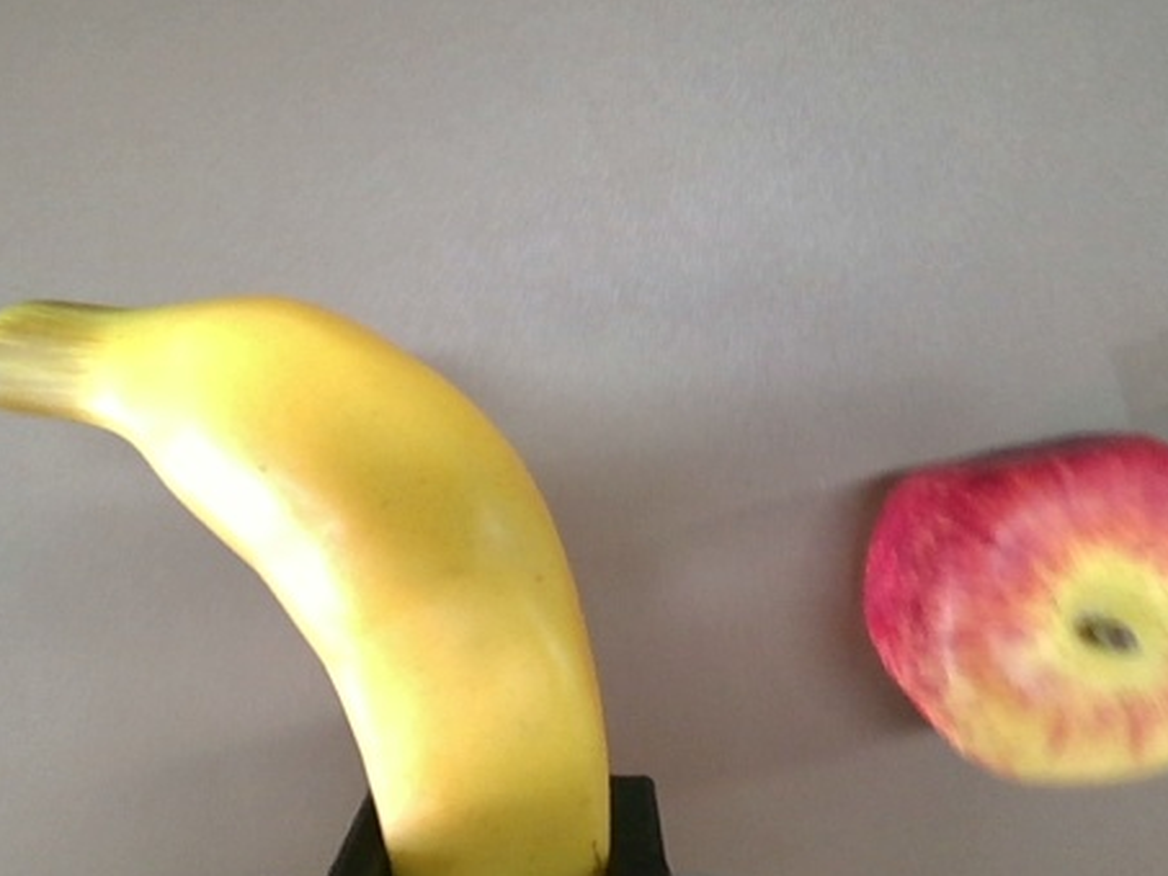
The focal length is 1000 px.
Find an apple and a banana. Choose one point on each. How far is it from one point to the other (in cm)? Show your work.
Apple: at (1071, 609), depth ≈ 17.9 cm
Banana: at (439, 604), depth ≈ 13.0 cm
Difference in the image plane ≈ 10.7 cm
Depth difference = 17.9 - 13.0 = 4.9 cm
Distance = √(difference in the image plane² + depth difference²) = √(10.7² + 4.9²) = 11.8 cm
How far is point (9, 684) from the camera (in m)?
0.240
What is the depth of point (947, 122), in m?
0.228
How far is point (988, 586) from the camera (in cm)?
18.0
